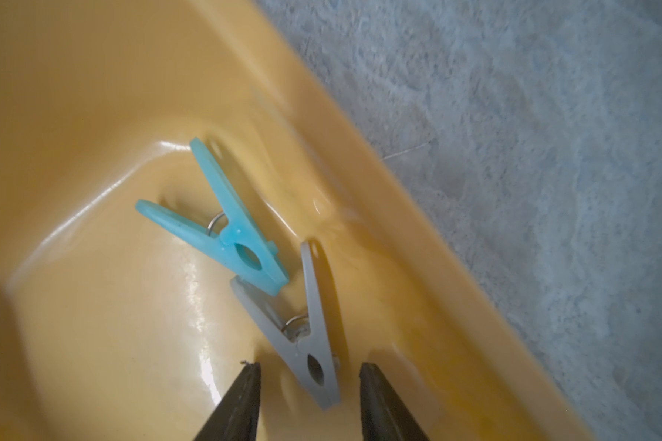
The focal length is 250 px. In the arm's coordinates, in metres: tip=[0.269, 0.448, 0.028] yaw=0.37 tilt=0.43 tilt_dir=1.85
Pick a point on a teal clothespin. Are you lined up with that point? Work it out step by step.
Teal clothespin: pixel (234, 235)
Going straight down, the gripper lands at: (311, 372)
Offset right in the image ≈ -0.027 m
Offset up in the image ≈ 0.049 m
Image right, in the arm's axes = (cos(yaw), sin(yaw)) = (cos(0.37), sin(0.37)) = (0.932, 0.362)
Image up, in the arm's axes = (-sin(yaw), cos(yaw)) = (-0.362, 0.932)
Move = offset right × image right + offset up × image up = -0.027 × (0.932, 0.362) + 0.049 × (-0.362, 0.932) = (-0.043, 0.036) m
Goal = tip + move = (0.269, 0.448) + (-0.043, 0.036) = (0.226, 0.484) m
Length of the move = √((-0.043)² + 0.036²) = 0.056 m
Lined up (within 0.02 m)? 0.056 ≥ 0.02, so no
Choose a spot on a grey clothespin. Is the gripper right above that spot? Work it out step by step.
Grey clothespin: pixel (313, 343)
Going straight down, the gripper lands at: (311, 372)
Offset right in the image ≈ 0.001 m
Offset up in the image ≈ 0.013 m
Image right, in the arm's axes = (cos(yaw), sin(yaw)) = (cos(0.37), sin(0.37)) = (0.932, 0.362)
Image up, in the arm's axes = (-sin(yaw), cos(yaw)) = (-0.362, 0.932)
Move = offset right × image right + offset up × image up = 0.001 × (0.932, 0.362) + 0.013 × (-0.362, 0.932) = (-0.004, 0.012) m
Goal = tip + move = (0.269, 0.448) + (-0.004, 0.012) = (0.265, 0.460) m
Length of the move = √((-0.004)² + 0.012²) = 0.013 m
Lined up (within 0.02 m)? 0.013 < 0.02, so yes
